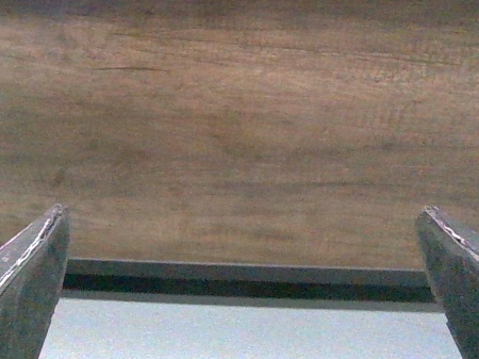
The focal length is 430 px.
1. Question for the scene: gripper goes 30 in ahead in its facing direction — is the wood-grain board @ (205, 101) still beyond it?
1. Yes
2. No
2
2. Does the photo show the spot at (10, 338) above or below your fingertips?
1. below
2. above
1
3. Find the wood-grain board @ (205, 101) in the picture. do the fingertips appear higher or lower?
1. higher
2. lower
2
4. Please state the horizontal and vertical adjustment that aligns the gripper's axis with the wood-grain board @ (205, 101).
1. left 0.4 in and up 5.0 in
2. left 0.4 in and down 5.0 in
2
